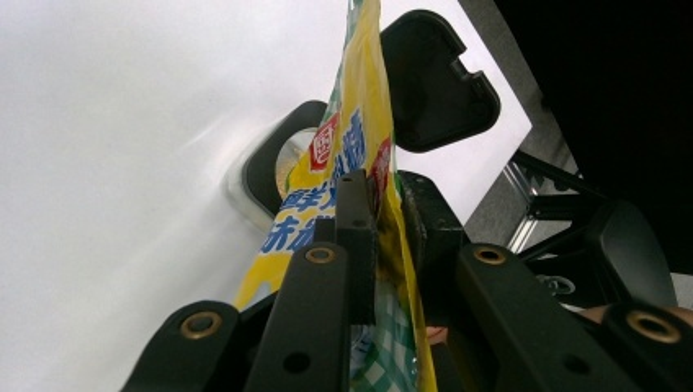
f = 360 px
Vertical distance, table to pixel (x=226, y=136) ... 0.0 cm.
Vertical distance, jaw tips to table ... 18.1 cm.
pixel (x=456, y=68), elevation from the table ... 15.1 cm.
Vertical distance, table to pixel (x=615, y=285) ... 8.6 cm.
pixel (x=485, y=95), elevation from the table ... 15.5 cm.
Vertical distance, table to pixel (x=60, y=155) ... 0.0 cm.
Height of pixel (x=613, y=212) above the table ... 8.2 cm.
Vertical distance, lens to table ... 27.4 cm.
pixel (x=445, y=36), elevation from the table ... 15.6 cm.
